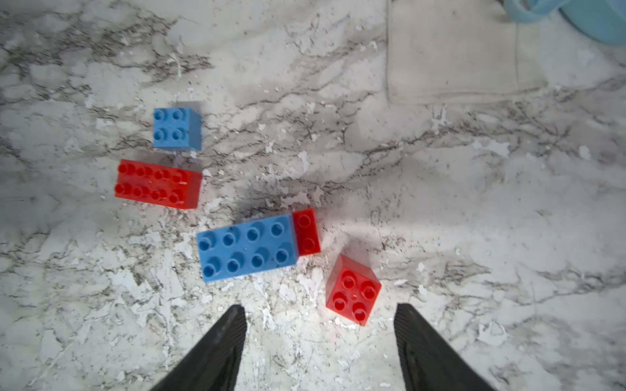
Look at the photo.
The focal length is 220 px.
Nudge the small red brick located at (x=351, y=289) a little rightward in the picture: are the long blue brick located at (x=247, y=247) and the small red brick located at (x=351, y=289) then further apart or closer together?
Further apart
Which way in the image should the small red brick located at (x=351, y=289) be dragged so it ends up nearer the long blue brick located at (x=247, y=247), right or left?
Left
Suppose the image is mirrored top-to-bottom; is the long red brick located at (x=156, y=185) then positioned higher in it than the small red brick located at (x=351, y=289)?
No
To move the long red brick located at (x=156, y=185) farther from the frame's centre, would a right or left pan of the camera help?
Right
